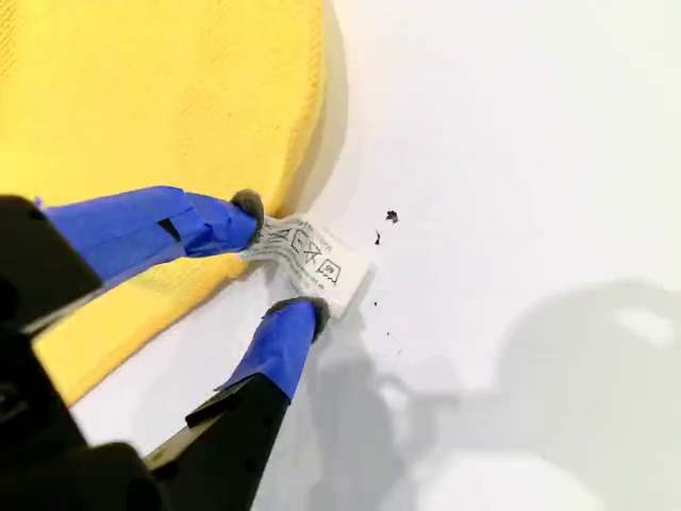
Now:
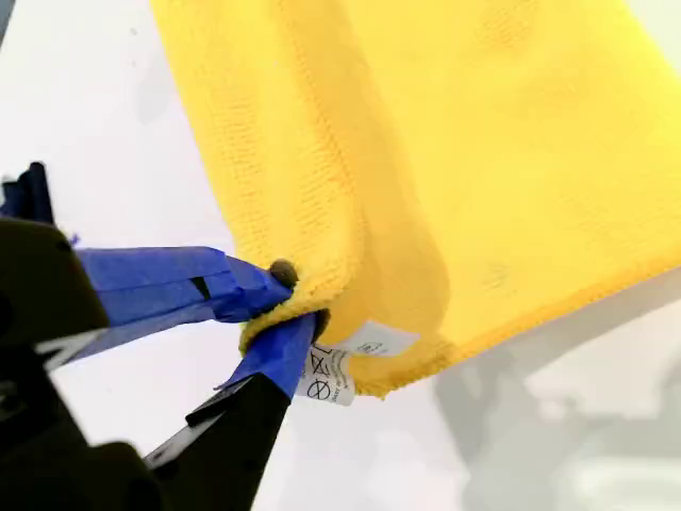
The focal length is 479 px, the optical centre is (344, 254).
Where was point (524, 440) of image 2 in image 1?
out of view
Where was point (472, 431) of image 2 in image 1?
out of view
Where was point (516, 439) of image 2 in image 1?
out of view
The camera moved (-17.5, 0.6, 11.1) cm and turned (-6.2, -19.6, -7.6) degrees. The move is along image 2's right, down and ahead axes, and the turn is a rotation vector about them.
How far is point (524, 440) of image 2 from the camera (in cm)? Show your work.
In image 1: out of view, so can't triangulate
Depth by eye ≈ 19.9 cm
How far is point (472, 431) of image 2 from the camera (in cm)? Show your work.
In image 1: out of view, so can't triangulate
Depth by eye ≈ 20.9 cm
